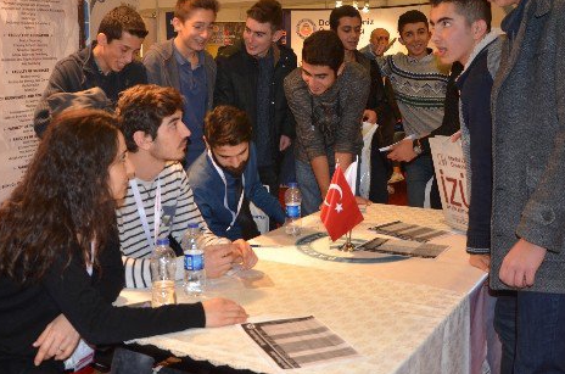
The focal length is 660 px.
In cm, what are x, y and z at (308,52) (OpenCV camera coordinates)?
(13, -68, 334)

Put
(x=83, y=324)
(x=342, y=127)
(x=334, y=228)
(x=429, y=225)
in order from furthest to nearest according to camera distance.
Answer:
(x=342, y=127) → (x=429, y=225) → (x=334, y=228) → (x=83, y=324)

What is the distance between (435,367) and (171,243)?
46.6 inches

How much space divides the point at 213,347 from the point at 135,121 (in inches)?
40.4

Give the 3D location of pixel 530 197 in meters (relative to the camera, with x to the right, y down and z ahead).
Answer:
(0.58, 0.03, 1.58)

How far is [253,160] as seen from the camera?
3057 millimetres

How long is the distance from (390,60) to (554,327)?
9.41 ft

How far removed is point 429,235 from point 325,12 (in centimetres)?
690

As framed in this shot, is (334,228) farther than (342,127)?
No

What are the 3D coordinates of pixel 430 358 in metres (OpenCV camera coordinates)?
(0.36, 0.42, 1.65)

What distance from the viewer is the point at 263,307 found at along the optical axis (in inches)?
71.2

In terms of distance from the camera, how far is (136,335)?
1.58 m

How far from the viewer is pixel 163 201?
240 centimetres

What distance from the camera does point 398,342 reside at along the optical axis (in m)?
1.57

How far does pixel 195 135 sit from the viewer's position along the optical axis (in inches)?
147

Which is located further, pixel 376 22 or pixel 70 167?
pixel 376 22

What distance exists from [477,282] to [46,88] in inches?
94.2

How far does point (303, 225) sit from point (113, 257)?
1098mm

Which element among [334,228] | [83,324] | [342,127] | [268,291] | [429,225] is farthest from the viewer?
[342,127]

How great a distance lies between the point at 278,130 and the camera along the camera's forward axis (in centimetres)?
391

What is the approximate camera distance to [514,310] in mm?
2071

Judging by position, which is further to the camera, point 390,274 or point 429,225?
point 429,225

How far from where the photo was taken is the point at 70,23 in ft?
12.9
